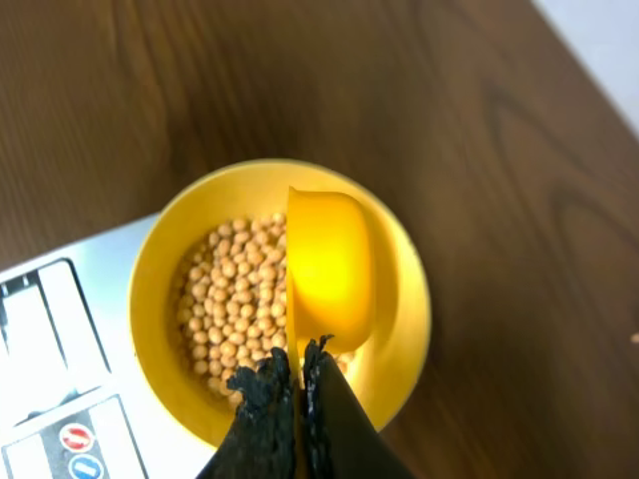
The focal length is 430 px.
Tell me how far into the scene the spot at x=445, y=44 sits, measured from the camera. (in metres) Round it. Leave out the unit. 0.35
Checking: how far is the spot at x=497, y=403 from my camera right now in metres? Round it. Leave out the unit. 0.27
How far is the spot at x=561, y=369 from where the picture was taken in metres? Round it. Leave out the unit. 0.29
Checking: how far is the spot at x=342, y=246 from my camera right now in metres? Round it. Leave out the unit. 0.14
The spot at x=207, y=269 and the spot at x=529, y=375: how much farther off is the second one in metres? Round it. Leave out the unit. 0.08
